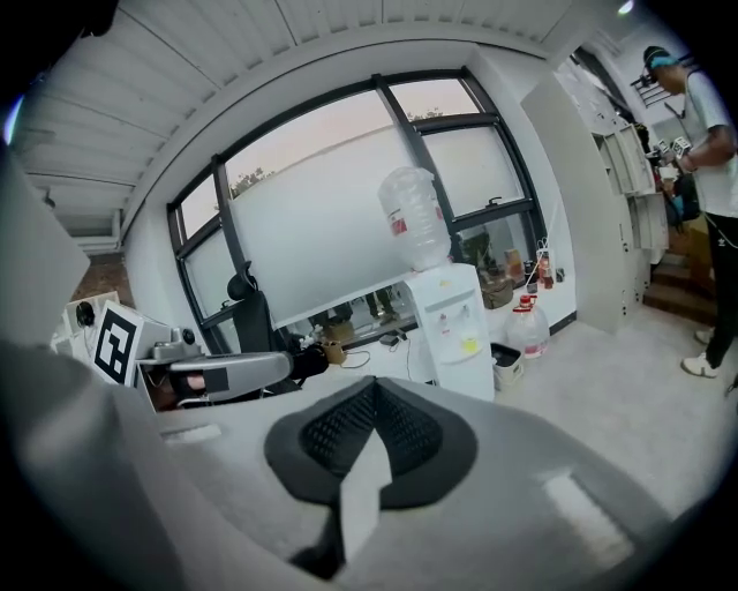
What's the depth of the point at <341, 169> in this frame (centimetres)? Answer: Approximately 123 cm.
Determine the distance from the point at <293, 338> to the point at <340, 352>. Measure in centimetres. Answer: Approximately 56 cm.
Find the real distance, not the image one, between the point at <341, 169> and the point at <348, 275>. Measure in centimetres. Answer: Approximately 87 cm.
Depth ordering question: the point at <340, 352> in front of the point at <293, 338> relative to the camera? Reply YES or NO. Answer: YES.
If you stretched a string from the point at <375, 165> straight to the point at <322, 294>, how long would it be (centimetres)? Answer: Approximately 114 cm.
